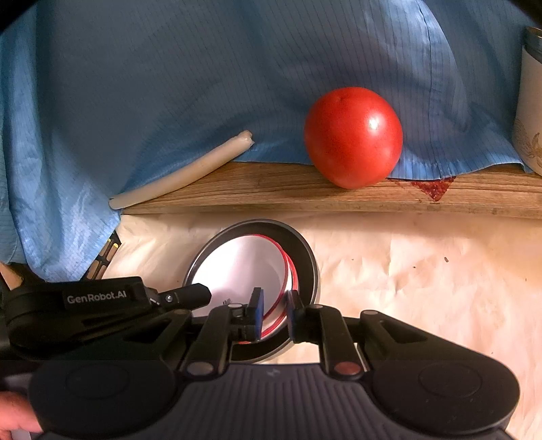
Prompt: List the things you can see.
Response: I can see a round red object, a pale stick, blue fabric, a strip of wood, a dark round dish with a white and red item in it, and a black gripper.

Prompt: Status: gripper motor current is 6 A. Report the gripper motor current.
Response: The gripper motor current is 6 A.

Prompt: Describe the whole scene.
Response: A black gripper reaches over a pale, creased surface towards a dark round dish holding a white and red item. Behind it, a strip of wood runs across the view, with a pale stick and a shiny red ball-shaped object by it. Blue fabric covers the background.

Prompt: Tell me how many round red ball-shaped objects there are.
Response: Just one.

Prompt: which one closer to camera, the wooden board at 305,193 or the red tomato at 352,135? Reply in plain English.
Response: Between the wooden board at 305,193 and the red tomato at 352,135, the one that comes first in depth is the red tomato.

